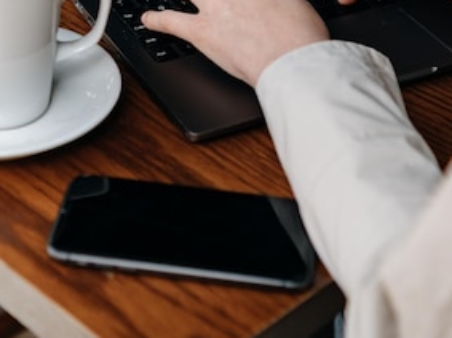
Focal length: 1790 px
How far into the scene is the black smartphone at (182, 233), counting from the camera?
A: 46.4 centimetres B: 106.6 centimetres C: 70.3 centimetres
B: 106.6 centimetres
